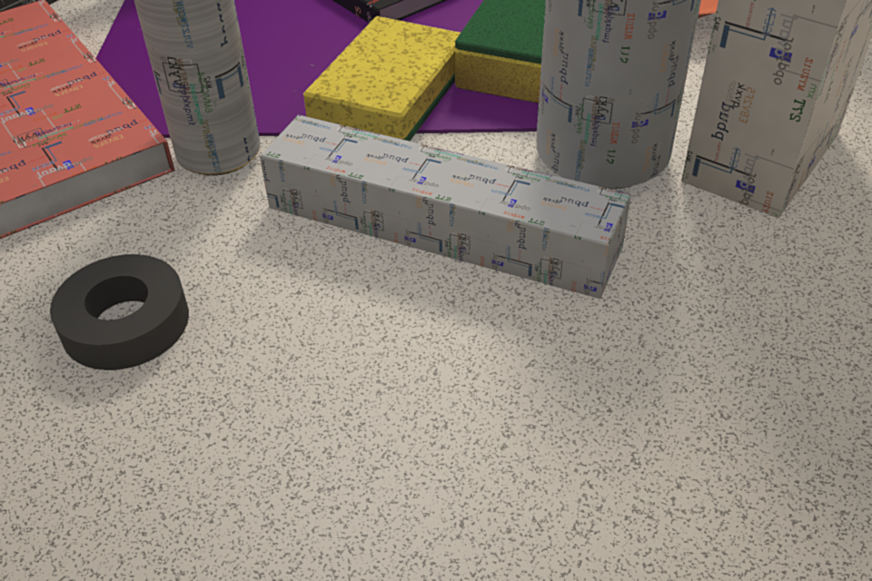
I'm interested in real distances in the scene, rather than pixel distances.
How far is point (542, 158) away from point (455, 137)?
66 mm

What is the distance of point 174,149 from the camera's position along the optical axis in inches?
22.57

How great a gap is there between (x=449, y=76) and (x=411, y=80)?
41mm

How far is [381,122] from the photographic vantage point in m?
0.584

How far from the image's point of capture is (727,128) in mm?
527

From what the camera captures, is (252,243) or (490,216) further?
(252,243)

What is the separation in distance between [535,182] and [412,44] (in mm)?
180

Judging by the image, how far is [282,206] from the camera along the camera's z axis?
1.809 feet

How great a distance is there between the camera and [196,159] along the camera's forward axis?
56.5 cm

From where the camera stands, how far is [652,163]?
0.548 m

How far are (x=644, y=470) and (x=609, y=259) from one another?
11.9cm

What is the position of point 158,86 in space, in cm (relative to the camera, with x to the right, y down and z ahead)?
(-16.1, -11.8, 54.2)

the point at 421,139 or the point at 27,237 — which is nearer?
the point at 27,237

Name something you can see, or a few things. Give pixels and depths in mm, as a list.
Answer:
- sponge (386,79): 604 mm
- box (449,203): 497 mm

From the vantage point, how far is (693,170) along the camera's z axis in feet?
1.829

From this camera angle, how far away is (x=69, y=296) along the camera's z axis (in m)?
0.481

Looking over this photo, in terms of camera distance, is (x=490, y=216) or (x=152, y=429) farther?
(x=490, y=216)

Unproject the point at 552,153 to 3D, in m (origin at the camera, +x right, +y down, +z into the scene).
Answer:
(0.069, -0.081, 0.557)
